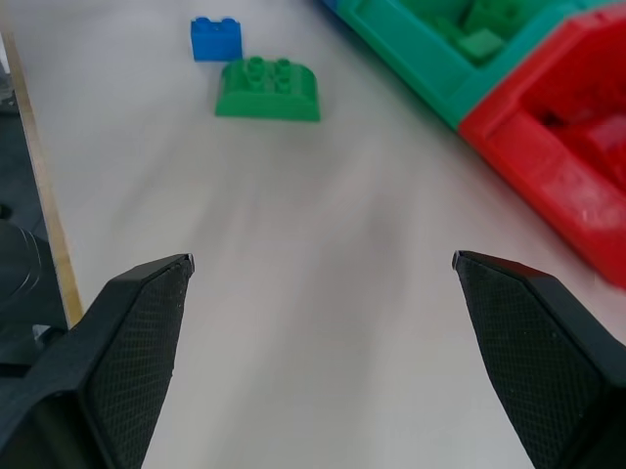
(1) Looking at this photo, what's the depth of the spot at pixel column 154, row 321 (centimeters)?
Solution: 7.6 centimeters
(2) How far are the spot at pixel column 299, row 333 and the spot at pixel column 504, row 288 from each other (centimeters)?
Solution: 10.1 centimeters
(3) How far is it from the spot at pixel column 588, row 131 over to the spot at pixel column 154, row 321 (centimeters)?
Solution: 21.6 centimeters
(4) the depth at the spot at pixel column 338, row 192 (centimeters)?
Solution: 20.9 centimeters
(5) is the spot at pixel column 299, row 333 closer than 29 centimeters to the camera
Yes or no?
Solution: Yes
